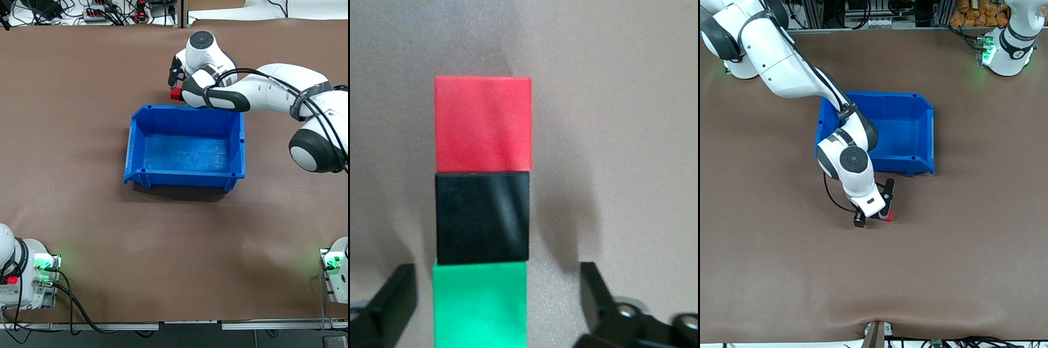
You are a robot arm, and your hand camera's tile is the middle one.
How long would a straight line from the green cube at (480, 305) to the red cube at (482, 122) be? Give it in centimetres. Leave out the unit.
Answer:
6.5
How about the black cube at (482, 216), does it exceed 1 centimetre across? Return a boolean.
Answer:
True
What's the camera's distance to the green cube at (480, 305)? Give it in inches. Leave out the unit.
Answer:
4.4
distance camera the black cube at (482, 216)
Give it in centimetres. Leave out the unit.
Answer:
11.1
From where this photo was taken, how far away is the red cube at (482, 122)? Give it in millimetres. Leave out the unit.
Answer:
108
